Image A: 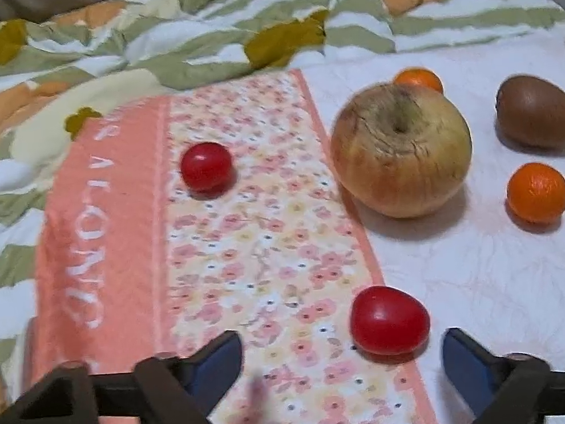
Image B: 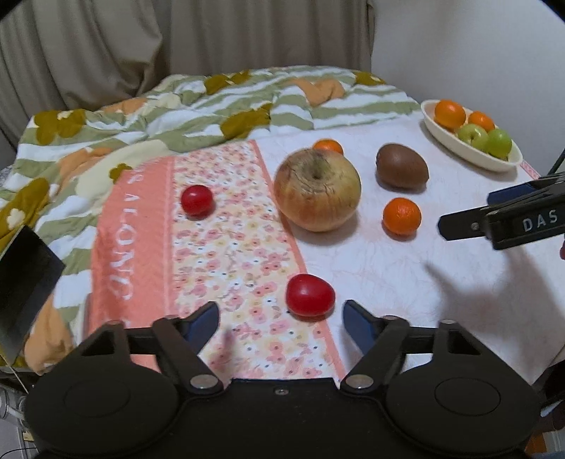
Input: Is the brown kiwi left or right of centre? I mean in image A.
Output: right
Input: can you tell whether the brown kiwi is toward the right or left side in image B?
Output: right
